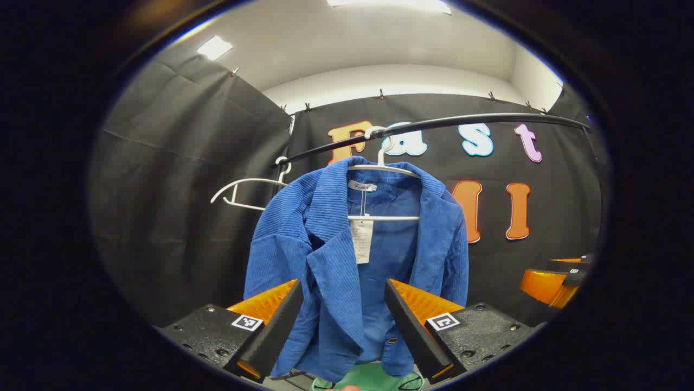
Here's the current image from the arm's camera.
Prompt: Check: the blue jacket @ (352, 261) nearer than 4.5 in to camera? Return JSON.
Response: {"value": false}

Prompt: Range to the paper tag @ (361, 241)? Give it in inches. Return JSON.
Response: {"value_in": 12.3}

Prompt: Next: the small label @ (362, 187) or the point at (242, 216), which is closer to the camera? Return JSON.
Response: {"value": "small label @ (362, 187)"}

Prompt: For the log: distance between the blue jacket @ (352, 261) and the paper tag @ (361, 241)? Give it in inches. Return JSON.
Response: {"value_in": 4.0}

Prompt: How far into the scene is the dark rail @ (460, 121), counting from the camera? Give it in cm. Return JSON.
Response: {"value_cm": 23.3}

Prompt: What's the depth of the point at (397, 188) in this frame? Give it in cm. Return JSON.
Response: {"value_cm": 34.2}

